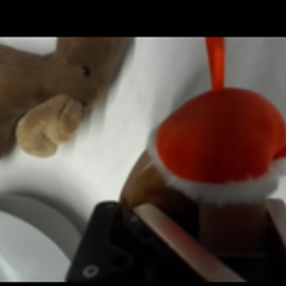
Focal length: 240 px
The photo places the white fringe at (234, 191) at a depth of 10.2 centimetres.
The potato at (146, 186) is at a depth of 12.1 centimetres.
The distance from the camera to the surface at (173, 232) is 8.7 centimetres.
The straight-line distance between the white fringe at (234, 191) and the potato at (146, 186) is 4.4 centimetres.
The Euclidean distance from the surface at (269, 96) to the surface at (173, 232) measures 15.9 centimetres.
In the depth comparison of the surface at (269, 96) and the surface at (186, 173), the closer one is the surface at (186, 173).
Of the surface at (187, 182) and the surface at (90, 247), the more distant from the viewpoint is the surface at (187, 182).
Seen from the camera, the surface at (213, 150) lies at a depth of 10.9 centimetres.
